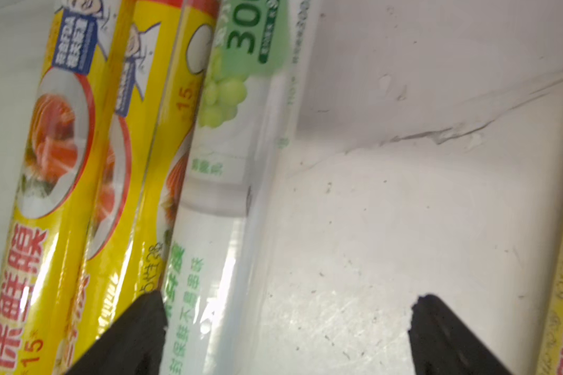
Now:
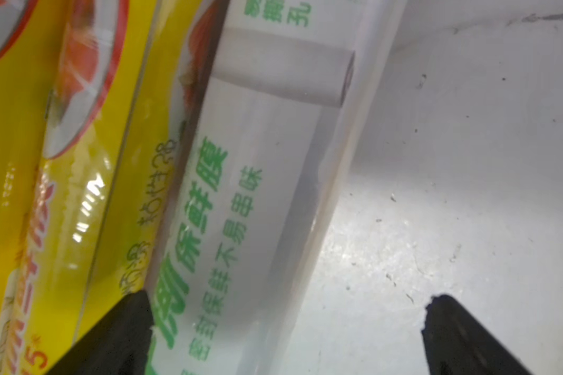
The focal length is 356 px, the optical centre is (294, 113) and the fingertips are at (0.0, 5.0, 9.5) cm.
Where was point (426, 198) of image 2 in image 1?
[345, 272]
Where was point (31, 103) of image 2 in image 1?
[78, 227]
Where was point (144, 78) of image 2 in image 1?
[139, 208]
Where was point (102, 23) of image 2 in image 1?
[117, 180]
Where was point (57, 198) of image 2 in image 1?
[90, 285]
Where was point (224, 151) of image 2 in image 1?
[183, 249]
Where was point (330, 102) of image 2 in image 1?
[239, 215]
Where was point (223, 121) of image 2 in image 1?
[182, 230]
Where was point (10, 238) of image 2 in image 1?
[61, 316]
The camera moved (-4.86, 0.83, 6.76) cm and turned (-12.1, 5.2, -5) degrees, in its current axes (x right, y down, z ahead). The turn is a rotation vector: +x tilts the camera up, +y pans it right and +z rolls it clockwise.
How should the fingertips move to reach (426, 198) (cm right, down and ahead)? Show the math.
In image 1: (345, 272)
Lens distortion: small
With the camera's turn undone = (345, 272) rotated by (12.1, -5.2, 5) degrees = (300, 190)
Shift in x = 300 - 426 = -126 px
Pixels from centre = 300 - 294 = 6 px
Depth = (focal length · move right - pixels from centre · move ahead) / shift = (356 · (-4.86) - 6 · 6.76) / (-126) = (-1730.16 - 40.56) / (-126) = -1770.72 / (-126) = 14.1 cm
Right of the camera ≈ 5.2 cm
Down from the camera ≈ 3.1 cm
From the fingertips = (right, down, depth) - fingertips = (5.2, 3.1, 14.1) - (0.0, 5.0, 9.5) = (5.2, -1.9, 4.6) cm
If I closed now, would that point be between the fingertips? no
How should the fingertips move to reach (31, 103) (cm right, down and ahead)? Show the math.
In image 1: (78, 227)
Lens distortion: small, but non-square pixels can throw off triangulation
Depth ≈ 10.3 cm
Right of the camera = (x - centre x) · depth / focal length = (31 - 294) · 10.3 / 356 = -7.6 cm
Down from the camera = (y - centre y) · depth / focal length = (103 - 113) · 10.3 / 356 = -0.3 cm
From the fingertips = (right, down, depth) - fingertips = (-7.6, -0.3, 10.3) - (0.0, 5.0, 9.5) = (-7.6, -5.3, 0.8) cm
If I closed now, would that point be between the fingertips? no
